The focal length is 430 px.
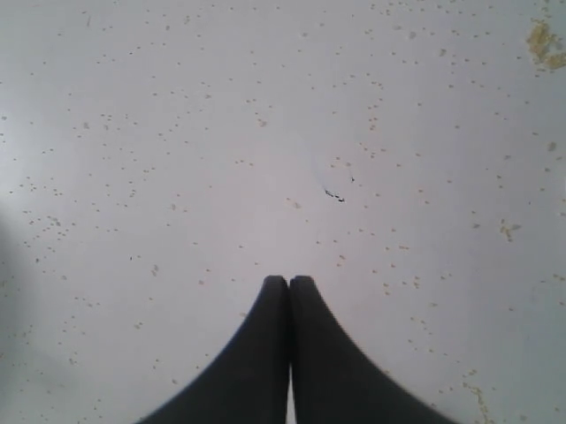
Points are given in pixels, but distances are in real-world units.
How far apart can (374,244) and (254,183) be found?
9.5cm

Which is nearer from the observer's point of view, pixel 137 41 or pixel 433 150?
pixel 433 150

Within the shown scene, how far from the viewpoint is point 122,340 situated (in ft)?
1.103

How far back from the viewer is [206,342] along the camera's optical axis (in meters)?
0.315

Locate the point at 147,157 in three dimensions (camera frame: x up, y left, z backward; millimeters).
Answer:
(28, 106, -345)

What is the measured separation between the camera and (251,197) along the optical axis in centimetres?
31.4

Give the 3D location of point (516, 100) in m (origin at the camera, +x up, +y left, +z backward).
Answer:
(0.056, -0.142, -0.266)

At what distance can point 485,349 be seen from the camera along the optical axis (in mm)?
259

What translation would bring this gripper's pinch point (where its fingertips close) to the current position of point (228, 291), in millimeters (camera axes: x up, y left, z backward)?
(-39, 40, -193)

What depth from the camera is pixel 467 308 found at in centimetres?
26.3

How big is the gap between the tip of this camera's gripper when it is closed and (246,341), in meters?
0.037

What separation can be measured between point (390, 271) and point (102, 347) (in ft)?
0.751

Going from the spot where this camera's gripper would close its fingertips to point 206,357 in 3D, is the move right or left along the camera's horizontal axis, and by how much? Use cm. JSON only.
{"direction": "left", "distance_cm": 5.5}

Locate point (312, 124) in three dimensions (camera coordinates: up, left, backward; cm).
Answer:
(4.8, -2.2, -30.5)

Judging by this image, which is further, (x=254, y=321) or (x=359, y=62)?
(x=359, y=62)

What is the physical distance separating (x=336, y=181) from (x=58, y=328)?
0.835 ft

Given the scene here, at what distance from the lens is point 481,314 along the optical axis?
0.856 feet

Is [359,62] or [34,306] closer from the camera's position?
[359,62]

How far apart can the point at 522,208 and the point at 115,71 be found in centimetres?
31.7

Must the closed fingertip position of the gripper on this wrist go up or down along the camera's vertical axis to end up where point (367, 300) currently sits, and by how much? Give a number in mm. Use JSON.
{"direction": "down", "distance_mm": 38}

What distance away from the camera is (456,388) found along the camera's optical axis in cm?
26.2

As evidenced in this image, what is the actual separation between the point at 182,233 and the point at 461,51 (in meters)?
0.229

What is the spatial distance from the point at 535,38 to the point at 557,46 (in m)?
0.013

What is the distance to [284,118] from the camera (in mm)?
312

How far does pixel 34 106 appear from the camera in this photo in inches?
15.19

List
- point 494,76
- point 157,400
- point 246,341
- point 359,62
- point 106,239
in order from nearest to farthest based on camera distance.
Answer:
point 246,341, point 494,76, point 359,62, point 157,400, point 106,239

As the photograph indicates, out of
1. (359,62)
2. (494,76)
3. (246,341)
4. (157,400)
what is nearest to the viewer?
(246,341)
